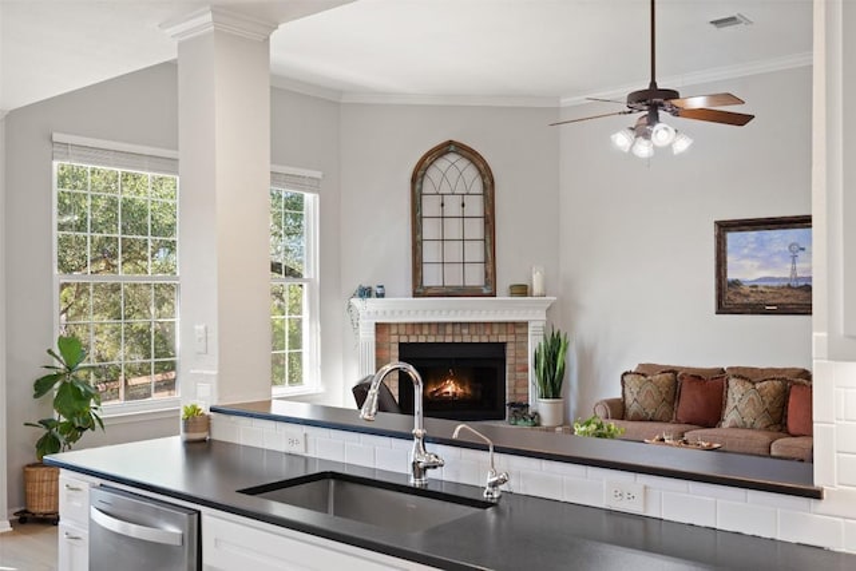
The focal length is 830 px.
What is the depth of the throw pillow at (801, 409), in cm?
579.7
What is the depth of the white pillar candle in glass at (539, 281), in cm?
754.3
